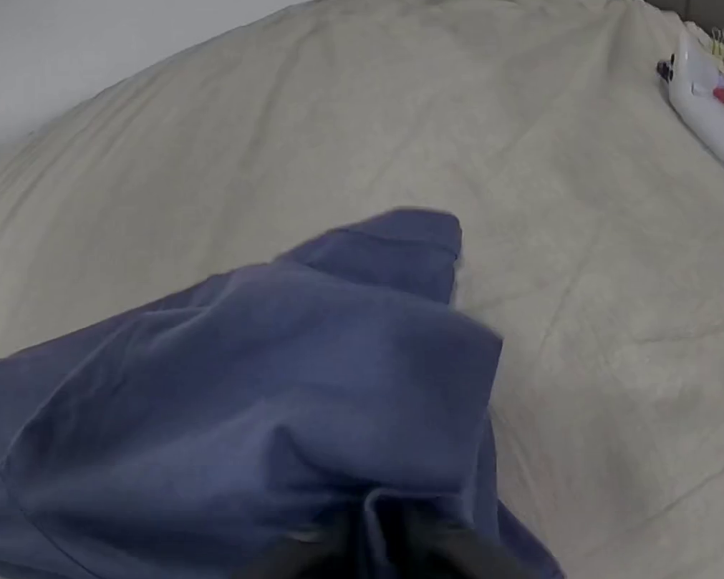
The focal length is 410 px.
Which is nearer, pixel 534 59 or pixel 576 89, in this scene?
pixel 576 89

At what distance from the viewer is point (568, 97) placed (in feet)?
0.909

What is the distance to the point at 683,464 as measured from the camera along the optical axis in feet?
0.376

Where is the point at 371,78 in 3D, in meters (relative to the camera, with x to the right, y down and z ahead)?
(0.007, -0.208, 0.368)

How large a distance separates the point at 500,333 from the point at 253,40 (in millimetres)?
720

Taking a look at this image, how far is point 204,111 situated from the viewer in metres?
0.425

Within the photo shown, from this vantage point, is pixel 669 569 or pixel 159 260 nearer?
pixel 669 569

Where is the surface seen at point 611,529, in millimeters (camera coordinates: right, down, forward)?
(90, 84, 110)

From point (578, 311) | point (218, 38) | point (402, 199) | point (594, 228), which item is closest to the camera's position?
point (578, 311)

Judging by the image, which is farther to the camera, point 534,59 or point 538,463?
point 534,59

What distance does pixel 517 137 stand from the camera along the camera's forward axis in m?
0.256

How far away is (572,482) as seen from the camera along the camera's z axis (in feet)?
0.411

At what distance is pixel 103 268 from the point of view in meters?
0.273

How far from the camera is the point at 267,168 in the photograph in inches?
11.71

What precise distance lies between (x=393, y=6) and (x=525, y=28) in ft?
0.934

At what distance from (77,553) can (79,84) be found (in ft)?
4.239

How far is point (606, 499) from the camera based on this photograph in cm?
11.7

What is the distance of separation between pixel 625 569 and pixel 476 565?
0.314 feet

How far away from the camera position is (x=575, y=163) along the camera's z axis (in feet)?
0.755

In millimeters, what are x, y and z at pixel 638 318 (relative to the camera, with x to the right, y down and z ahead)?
(126, 11, 158)

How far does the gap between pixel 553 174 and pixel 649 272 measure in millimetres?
88

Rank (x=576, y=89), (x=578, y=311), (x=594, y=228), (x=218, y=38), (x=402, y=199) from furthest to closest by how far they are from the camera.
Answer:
(x=218, y=38), (x=576, y=89), (x=402, y=199), (x=594, y=228), (x=578, y=311)

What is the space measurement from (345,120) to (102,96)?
0.805m
